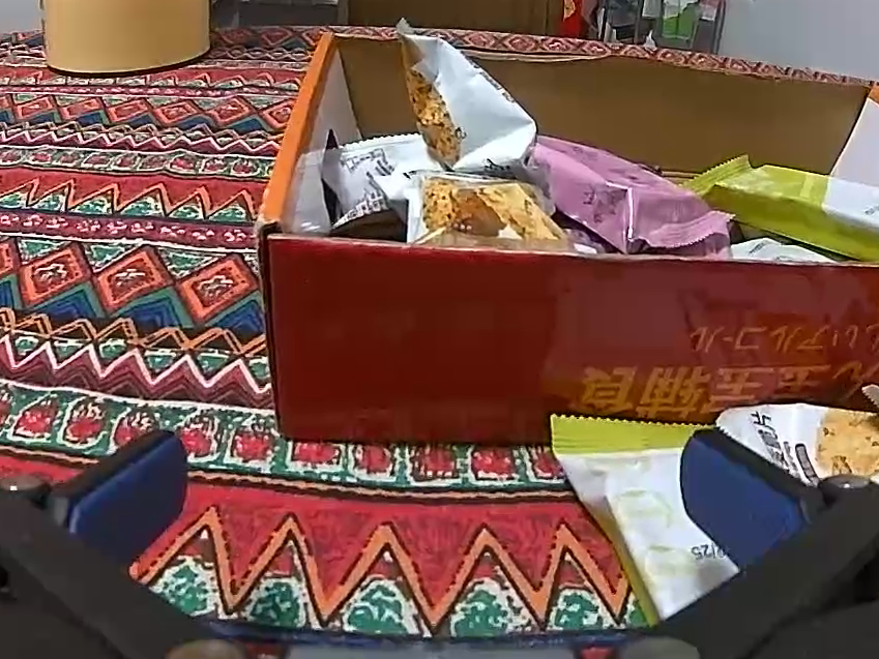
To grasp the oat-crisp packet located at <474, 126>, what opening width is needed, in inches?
About 1.2 inches across.
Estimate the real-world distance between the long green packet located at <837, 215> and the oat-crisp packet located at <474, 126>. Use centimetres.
About 16.0 centimetres.
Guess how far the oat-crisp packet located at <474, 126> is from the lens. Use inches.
It's about 10.2 inches away.
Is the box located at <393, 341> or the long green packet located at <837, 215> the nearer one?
The box sits closer.
